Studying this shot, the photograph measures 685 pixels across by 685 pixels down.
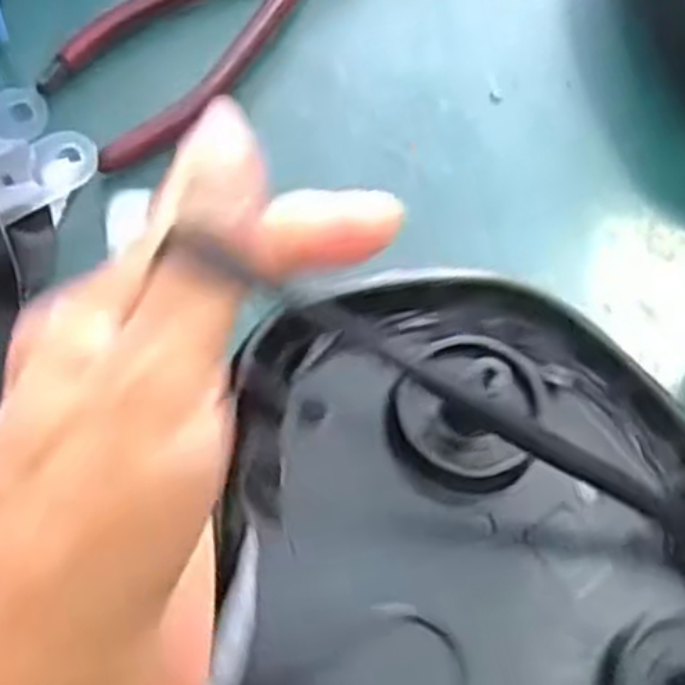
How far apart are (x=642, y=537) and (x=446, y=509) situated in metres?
0.056

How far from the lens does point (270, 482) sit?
265mm

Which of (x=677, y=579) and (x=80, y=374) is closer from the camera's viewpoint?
(x=80, y=374)

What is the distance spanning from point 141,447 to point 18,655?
0.043 meters

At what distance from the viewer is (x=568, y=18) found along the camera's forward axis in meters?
0.403

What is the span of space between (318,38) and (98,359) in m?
0.222

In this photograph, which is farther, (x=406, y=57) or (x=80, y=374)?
(x=406, y=57)

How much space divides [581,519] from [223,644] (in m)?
0.106

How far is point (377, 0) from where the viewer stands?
1.315ft

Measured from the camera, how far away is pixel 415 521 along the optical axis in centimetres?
27.9

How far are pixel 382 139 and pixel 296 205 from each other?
0.157 m

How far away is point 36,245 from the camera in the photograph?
34.5 cm

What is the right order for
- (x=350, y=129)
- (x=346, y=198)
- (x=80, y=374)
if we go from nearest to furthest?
(x=80, y=374) → (x=346, y=198) → (x=350, y=129)

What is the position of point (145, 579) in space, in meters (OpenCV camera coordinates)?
(-0.037, 0.044, 0.193)

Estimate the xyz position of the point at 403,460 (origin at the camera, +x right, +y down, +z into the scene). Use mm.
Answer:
(16, 32, 283)

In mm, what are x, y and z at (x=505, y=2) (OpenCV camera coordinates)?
(62, -131, 410)

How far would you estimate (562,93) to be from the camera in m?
0.394

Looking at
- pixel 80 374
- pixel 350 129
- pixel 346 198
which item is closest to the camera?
pixel 80 374

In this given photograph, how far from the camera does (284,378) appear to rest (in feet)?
0.895

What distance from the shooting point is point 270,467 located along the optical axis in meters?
0.266

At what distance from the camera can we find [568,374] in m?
0.304

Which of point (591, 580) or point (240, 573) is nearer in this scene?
point (240, 573)

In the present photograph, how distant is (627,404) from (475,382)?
6.2 centimetres
